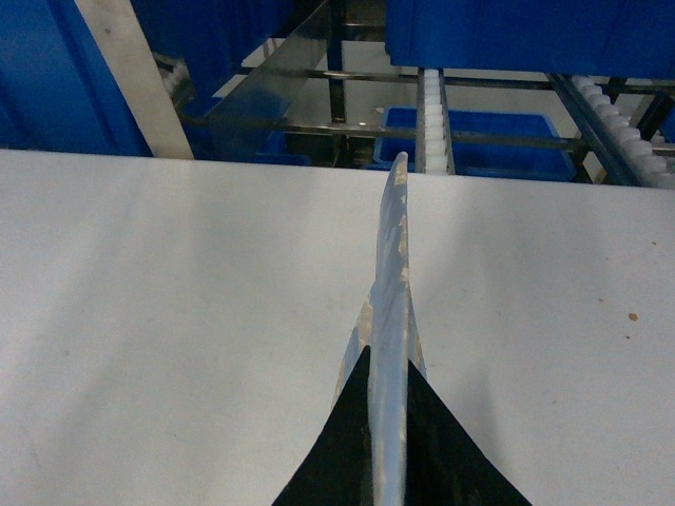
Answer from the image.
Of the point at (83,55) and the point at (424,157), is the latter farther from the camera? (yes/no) yes
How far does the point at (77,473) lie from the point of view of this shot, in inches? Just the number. 8.4
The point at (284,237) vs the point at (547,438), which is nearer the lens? point at (547,438)
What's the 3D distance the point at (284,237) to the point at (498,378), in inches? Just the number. 6.5
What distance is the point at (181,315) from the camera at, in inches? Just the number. 10.5
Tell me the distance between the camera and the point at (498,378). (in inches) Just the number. 9.1
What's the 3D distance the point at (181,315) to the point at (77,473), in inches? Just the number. 3.8
